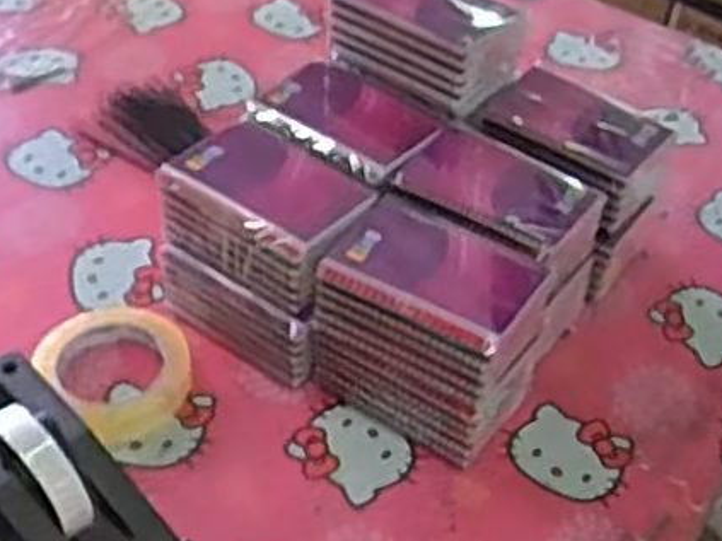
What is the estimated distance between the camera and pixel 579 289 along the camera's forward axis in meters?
0.824

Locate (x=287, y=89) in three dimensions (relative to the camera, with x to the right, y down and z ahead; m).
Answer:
(-0.056, -0.140, 0.853)

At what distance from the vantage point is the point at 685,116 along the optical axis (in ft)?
3.417

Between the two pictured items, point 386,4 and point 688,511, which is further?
point 386,4

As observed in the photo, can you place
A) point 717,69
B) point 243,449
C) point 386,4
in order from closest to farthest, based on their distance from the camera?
1. point 243,449
2. point 386,4
3. point 717,69

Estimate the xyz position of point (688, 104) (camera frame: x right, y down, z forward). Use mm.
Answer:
(326, -164, 1064)

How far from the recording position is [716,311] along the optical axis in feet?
2.767

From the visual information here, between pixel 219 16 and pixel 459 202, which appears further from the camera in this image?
pixel 219 16

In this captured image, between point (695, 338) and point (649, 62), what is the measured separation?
387 mm

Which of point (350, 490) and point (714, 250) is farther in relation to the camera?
point (714, 250)

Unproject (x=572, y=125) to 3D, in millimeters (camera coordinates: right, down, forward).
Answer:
(161, -109, 816)

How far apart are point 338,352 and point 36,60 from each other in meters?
0.493

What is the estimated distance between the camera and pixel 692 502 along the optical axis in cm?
71.1

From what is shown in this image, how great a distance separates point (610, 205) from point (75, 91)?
1.676ft

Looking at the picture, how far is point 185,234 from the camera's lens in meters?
0.773

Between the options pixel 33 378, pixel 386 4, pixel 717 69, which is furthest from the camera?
pixel 717 69

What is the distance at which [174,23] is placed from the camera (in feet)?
3.734

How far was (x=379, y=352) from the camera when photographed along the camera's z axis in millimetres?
723

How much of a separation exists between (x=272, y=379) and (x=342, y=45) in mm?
280

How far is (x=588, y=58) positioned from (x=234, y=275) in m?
0.536

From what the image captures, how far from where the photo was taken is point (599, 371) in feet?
2.646

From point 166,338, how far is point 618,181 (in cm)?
35.3

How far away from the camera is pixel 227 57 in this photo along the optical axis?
109.2 cm
